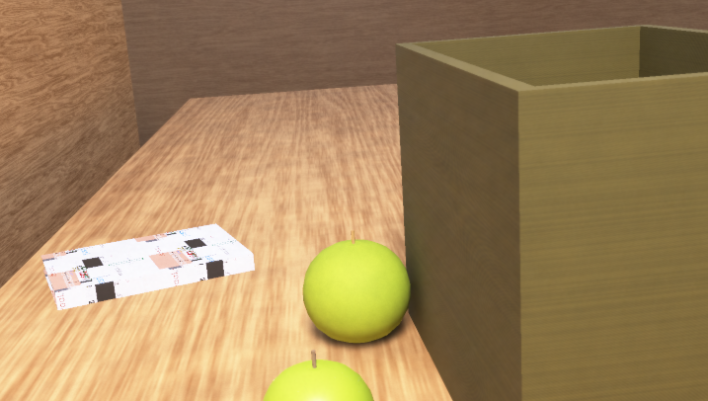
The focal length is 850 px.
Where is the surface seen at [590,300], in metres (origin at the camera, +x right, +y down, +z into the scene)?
(0.107, 0.046, 0.387)

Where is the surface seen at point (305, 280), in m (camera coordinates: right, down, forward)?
(-0.037, 0.060, 0.641)

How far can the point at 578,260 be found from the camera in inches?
15.01

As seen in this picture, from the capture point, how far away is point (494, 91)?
0.394m

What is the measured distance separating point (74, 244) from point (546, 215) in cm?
70.9

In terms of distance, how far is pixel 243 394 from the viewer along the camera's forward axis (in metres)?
0.580

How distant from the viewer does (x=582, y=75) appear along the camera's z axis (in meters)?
0.661

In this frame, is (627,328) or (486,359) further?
(486,359)

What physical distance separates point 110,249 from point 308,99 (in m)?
1.181

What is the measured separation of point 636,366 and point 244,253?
49.5 cm

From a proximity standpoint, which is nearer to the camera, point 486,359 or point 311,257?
point 486,359

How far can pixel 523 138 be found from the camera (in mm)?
364

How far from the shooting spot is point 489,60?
64.9 cm

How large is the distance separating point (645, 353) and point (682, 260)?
47mm

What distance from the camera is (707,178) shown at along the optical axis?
1.245 feet

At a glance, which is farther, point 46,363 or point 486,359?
point 46,363

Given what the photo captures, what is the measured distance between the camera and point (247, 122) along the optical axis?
1.722 meters

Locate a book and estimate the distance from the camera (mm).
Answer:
[143,265], 814 mm
